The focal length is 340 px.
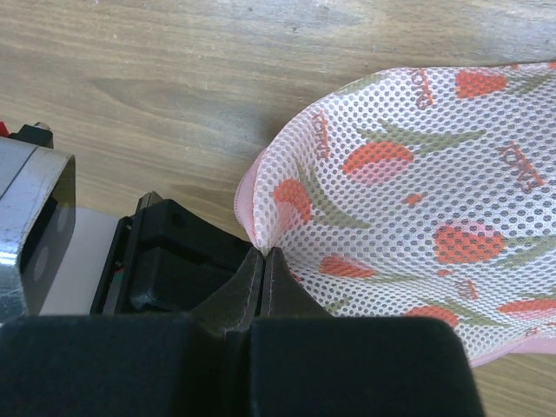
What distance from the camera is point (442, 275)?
0.158 m

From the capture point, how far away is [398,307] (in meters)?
0.162

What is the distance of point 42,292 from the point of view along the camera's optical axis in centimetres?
10.3

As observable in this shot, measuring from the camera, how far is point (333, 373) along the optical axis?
3.0 centimetres

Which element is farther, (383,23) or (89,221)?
(383,23)

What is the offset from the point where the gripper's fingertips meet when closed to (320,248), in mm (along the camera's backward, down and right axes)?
(-21, -1, 26)

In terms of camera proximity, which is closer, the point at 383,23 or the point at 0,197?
the point at 0,197

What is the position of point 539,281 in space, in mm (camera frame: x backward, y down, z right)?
(-155, 32, 119)

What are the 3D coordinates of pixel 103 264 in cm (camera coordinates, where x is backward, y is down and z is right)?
(-13.4, 2.1, -7.0)

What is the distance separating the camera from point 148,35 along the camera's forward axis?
224mm

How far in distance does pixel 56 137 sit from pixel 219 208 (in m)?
0.157

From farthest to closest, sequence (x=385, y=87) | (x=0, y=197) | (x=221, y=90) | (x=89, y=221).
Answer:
(x=221, y=90) → (x=385, y=87) → (x=89, y=221) → (x=0, y=197)

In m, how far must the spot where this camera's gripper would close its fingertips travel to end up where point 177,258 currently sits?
0.038

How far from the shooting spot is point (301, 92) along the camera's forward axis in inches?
8.26

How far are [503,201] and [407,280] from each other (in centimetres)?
5.4

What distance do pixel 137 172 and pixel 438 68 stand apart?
8.91 inches

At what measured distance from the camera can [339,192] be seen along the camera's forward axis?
18.1 centimetres

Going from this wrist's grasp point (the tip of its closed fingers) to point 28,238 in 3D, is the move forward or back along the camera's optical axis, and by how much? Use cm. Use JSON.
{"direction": "back", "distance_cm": 6.2}

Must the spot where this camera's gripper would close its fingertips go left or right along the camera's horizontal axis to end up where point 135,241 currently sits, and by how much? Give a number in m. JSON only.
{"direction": "left", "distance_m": 0.052}

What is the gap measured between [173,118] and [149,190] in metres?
0.068

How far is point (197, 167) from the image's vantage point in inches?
10.08

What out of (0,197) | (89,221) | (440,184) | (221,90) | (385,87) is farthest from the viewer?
(221,90)

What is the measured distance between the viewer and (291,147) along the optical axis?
0.555 feet

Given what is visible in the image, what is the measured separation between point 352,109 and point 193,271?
0.403 ft

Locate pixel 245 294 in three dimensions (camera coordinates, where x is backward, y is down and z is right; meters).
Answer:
(-0.092, 0.023, -0.009)

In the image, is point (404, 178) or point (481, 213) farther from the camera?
point (404, 178)

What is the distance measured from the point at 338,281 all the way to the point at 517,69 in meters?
0.140
